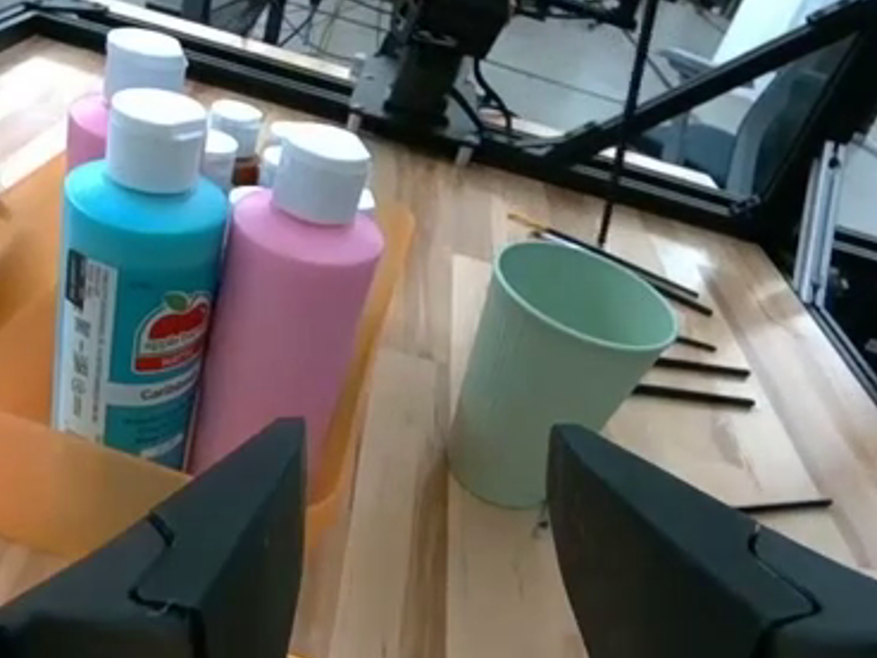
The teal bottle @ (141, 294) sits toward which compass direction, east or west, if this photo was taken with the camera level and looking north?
west

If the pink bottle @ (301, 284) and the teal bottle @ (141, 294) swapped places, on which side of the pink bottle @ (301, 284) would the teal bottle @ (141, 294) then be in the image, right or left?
right

